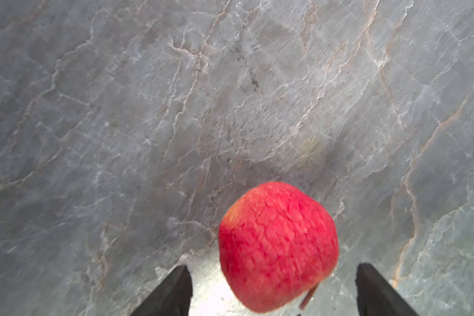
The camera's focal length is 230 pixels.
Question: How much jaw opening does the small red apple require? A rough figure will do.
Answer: 0.05 m

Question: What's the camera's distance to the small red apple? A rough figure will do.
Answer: 0.09 m

